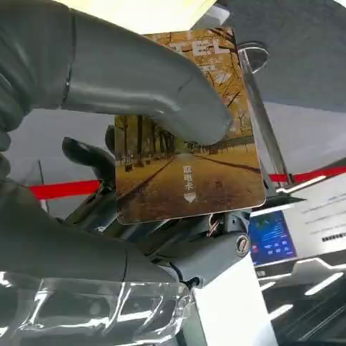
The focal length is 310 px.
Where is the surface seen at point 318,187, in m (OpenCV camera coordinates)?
(3.259, 0.331, 6.563)

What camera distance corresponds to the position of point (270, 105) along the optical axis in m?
2.80

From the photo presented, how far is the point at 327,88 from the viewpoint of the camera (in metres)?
2.72

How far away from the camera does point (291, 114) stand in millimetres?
3112

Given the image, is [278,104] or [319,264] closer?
[278,104]

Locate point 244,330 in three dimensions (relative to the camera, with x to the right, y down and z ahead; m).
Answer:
(0.754, 1.681, 3.219)

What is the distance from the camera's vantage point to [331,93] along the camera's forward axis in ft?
9.39

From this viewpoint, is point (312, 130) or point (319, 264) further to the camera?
point (319, 264)

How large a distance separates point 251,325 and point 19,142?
111.91 inches

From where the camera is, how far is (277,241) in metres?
6.91

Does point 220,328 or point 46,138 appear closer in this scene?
point 46,138

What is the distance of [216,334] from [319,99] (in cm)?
254.8

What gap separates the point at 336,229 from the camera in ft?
20.69

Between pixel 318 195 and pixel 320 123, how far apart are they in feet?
11.46

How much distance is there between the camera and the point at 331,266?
6303mm

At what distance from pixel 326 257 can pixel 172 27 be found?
7139 millimetres

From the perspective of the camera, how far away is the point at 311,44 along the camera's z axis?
6.656 ft
